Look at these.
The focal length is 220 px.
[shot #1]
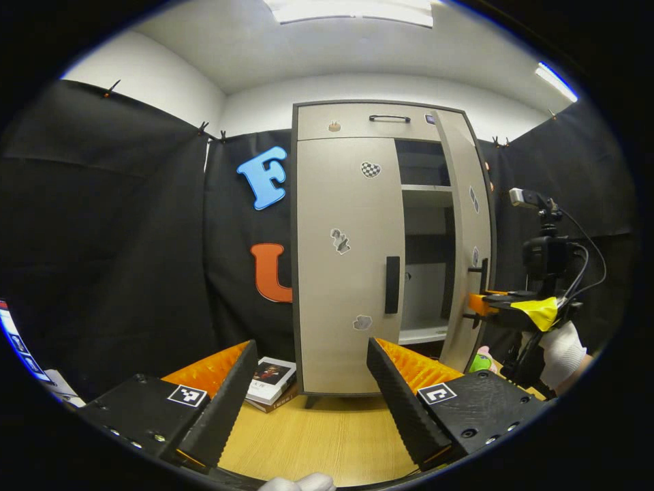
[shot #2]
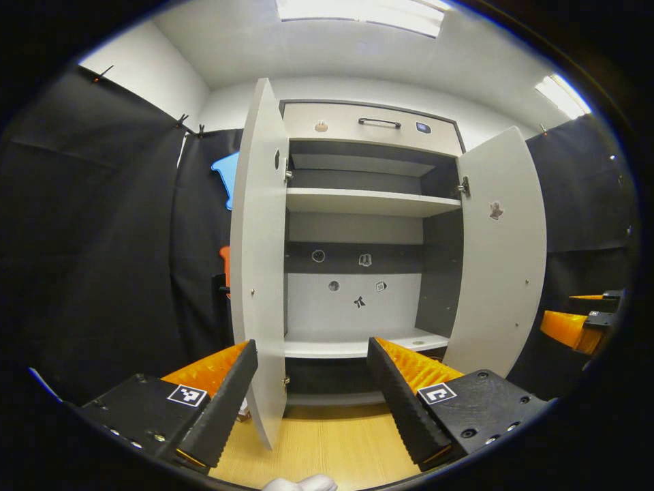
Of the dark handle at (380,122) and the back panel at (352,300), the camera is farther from the back panel.
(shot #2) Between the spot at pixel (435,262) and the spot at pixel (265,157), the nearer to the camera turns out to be the spot at pixel (265,157).
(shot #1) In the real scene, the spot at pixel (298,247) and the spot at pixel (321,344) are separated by 21 centimeters, point to point.
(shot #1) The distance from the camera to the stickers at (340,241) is 37 centimeters.
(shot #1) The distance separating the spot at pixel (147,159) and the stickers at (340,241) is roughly 80 centimeters.
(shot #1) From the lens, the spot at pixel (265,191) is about 81 centimeters away.
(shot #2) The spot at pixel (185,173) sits 78 centimeters from the camera.
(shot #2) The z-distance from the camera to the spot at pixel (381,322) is 71 centimeters.
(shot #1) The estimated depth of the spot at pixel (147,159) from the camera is 55 centimeters.
